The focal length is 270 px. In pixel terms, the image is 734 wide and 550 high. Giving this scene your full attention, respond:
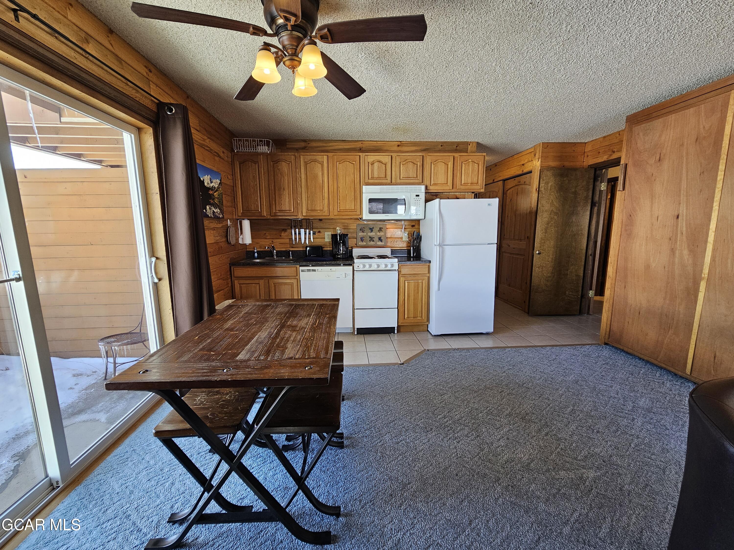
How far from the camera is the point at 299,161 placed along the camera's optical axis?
11.1ft

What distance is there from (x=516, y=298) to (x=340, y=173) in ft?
11.3

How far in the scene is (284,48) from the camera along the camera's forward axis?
1325 millimetres

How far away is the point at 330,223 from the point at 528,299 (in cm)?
314

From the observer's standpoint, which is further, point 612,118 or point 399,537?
point 612,118

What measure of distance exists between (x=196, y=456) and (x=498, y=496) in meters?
1.63

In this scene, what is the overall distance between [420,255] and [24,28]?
3486 mm

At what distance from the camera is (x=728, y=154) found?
2012 millimetres

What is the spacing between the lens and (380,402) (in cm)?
204

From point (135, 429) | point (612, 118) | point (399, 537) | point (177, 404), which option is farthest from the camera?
point (612, 118)

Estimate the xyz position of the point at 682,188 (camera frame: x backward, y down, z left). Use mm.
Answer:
(-2283, -724, -2625)

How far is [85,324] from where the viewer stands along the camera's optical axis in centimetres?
176

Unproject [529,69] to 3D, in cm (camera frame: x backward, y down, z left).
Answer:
(-200, -150, -118)

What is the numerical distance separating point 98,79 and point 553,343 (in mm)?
4293

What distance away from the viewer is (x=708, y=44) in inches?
68.2

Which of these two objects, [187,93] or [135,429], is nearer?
[135,429]

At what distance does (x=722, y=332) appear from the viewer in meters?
2.08

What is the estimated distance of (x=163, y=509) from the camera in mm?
1264

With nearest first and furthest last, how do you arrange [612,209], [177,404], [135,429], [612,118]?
1. [177,404]
2. [135,429]
3. [612,118]
4. [612,209]

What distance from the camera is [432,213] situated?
3271mm

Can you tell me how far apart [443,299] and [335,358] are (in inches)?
75.3

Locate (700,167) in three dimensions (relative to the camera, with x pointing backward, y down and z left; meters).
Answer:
(-2.16, -0.85, -2.63)

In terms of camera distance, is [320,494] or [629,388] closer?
[320,494]
